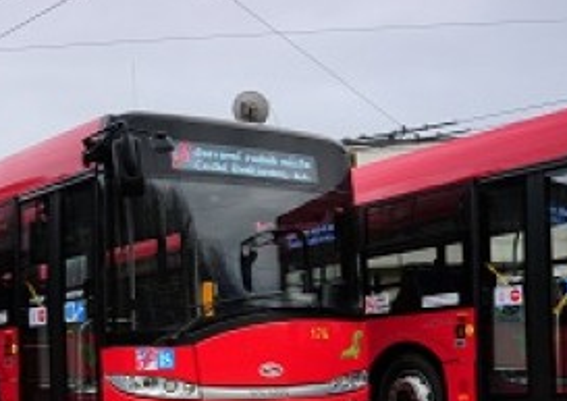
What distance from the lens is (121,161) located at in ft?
34.3

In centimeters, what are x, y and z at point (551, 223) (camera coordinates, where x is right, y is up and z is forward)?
(238, -21, 1219)

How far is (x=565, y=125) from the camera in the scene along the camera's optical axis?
12.1 m

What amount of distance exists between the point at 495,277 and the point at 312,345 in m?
2.40

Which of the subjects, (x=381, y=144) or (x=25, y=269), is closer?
(x=25, y=269)

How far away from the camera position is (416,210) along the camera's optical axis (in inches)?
538

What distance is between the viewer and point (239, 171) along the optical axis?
11210mm

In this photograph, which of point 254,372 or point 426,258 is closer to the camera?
point 254,372

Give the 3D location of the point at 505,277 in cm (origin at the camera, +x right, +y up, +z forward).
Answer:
(206, -72, 1262)

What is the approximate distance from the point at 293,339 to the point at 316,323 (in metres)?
0.30

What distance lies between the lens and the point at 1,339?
12.2m

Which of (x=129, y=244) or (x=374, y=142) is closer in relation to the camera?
(x=129, y=244)

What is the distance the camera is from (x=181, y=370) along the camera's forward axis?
10485 mm

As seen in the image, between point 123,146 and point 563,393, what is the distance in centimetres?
453

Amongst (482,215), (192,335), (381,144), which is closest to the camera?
(192,335)

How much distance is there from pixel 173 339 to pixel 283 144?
7.00 feet

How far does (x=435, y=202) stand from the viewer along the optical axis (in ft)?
44.2

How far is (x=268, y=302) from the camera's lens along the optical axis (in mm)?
10960

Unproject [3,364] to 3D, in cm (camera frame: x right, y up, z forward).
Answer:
(-261, -152, 1218)

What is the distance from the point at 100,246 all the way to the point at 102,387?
1.17m

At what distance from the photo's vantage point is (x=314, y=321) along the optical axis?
11.2m

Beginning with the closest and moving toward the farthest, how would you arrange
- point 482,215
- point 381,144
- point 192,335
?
point 192,335
point 482,215
point 381,144

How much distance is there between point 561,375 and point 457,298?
1.46 metres
